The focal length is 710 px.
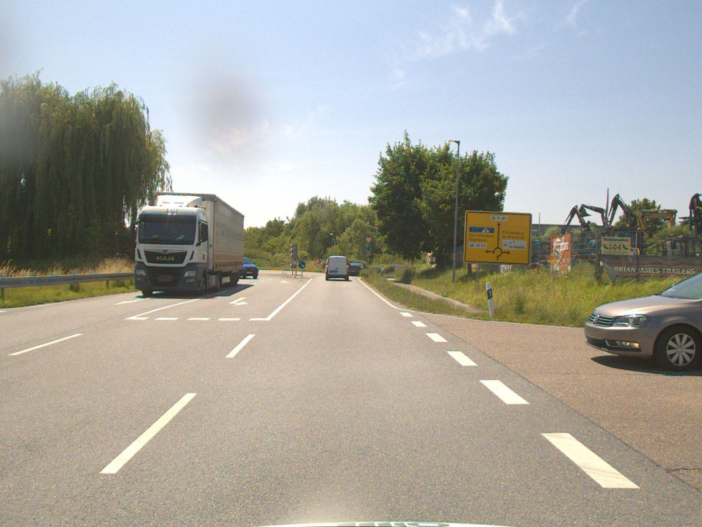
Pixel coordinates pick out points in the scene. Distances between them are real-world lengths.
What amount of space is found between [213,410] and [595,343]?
246 inches

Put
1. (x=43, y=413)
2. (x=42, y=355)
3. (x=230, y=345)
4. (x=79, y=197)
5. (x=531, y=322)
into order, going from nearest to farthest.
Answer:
(x=43, y=413)
(x=42, y=355)
(x=230, y=345)
(x=531, y=322)
(x=79, y=197)

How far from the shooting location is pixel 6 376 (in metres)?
9.03

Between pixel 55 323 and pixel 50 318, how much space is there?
1.31 meters

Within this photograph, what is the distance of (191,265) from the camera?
27.7m

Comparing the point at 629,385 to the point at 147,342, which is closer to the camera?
the point at 629,385

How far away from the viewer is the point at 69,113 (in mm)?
49406

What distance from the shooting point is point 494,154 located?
4652cm

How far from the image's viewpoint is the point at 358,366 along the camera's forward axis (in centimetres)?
1005

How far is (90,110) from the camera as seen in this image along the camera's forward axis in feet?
162

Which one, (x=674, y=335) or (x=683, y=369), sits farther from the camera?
(x=683, y=369)

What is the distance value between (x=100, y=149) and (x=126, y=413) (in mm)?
46961

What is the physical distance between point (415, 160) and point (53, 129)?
26823 millimetres

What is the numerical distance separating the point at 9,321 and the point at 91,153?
37076 millimetres

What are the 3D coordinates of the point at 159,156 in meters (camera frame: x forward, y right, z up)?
(55.51, -14.94, 8.00)

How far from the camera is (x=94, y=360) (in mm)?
10429

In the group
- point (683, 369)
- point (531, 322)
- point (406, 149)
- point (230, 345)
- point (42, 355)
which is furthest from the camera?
point (406, 149)

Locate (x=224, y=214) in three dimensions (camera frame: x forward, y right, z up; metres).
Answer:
(32.83, -5.85, 2.14)

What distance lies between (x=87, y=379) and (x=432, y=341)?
20.8ft

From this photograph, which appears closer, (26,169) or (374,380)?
(374,380)

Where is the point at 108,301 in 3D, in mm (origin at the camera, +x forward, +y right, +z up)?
(24140, -8245, -1226)

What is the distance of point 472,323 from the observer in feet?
56.2

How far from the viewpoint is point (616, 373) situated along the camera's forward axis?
943 centimetres
